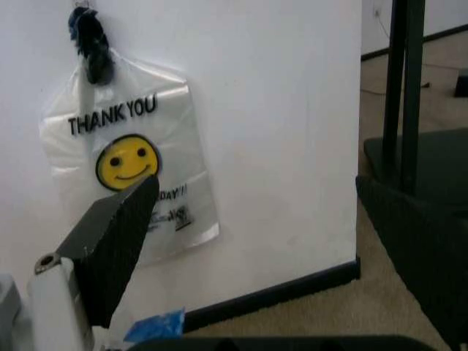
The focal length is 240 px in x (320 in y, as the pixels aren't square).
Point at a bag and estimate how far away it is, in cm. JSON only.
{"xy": [118, 131], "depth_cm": 47.8}
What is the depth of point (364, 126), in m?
1.517
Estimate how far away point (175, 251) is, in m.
0.561
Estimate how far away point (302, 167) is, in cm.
55.7
